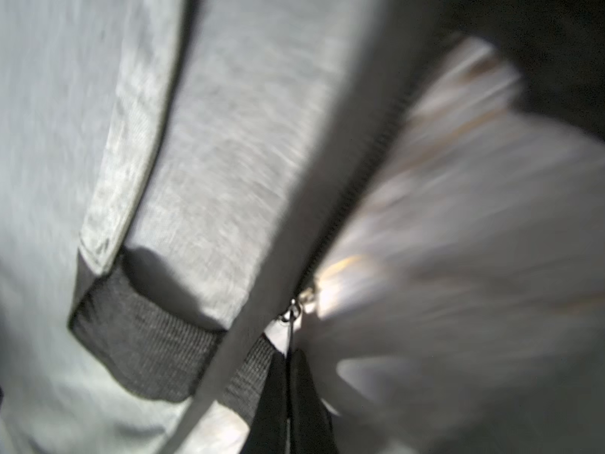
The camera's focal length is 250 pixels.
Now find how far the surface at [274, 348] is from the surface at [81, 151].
4.2 in

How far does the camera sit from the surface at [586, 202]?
2.6 in

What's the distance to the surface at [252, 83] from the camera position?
2.8 in

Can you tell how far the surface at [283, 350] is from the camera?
3.8 in

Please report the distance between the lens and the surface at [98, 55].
3.5 in

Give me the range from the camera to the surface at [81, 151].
3.9 in

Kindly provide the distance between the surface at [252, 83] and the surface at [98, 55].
2.5 in

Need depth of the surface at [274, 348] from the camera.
3.8 in

